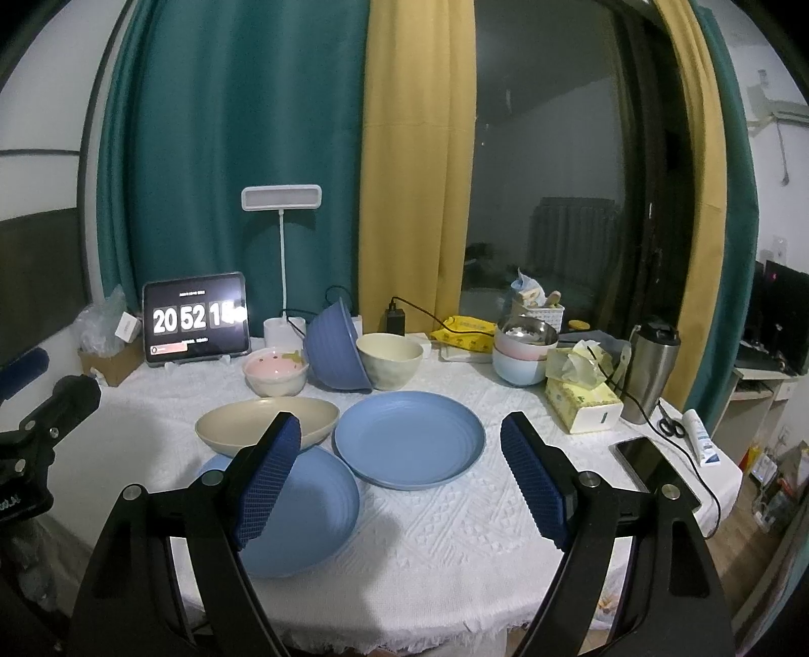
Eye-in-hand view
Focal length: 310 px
The length of the blue bowl at pixel (329, 345) is about 127 millimeters.
Measured from the camera, the blue plate at pixel (403, 441) is 398 millimeters away.
